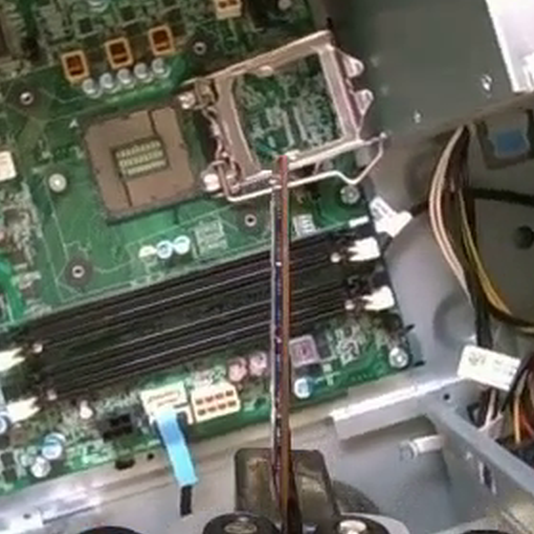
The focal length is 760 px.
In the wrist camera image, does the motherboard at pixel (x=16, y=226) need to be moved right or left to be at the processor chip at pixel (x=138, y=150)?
right
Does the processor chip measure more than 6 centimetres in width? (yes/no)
No
